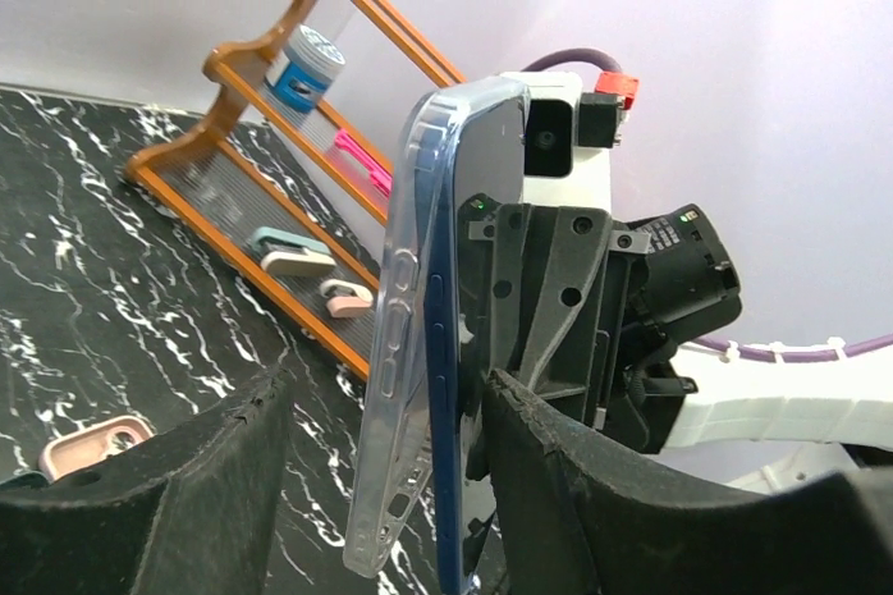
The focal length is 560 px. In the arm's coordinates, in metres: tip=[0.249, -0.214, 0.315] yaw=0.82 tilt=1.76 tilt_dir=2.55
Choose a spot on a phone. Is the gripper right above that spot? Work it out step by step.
Phone: at (444, 384)
Going straight down, the gripper lands: below the image
Gap right in the image ≈ 0.005 m
Gap up in the image ≈ -0.012 m (as if seen from straight overhead; perspective puts the point's pixel above the landing spot)
Image right, in the arm's axes = (cos(yaw), sin(yaw)) = (cos(0.82), sin(0.82)) = (0.682, 0.731)
Image up, in the arm's axes = (-sin(yaw), cos(yaw)) = (-0.731, 0.682)
Move = gap right × image right + gap up × image up = 0.005 × (0.682, 0.731) + (-0.012) × (-0.731, 0.682) = (0.012, -0.005) m
Goal = tip + move = (0.249, -0.214) + (0.012, -0.005) = (0.261, -0.219) m
Distance to move = √(0.012² + (-0.005)²) = 0.013 m
Lined up (within 0.02 m)? 0.013 < 0.02, so yes
